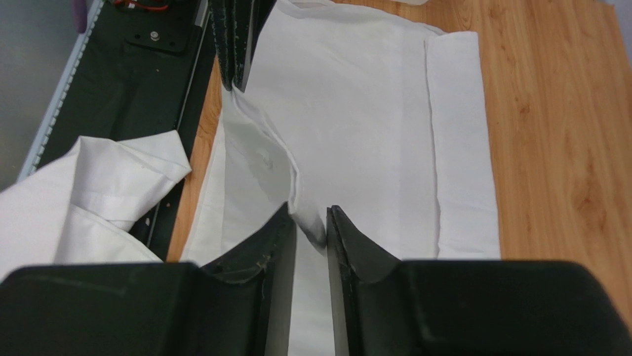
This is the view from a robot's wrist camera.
the cloth at column 361, row 103 left/right from fingers	6.6 cm to the right
axial distance tip to the cloth at column 361, row 103	26.7 cm
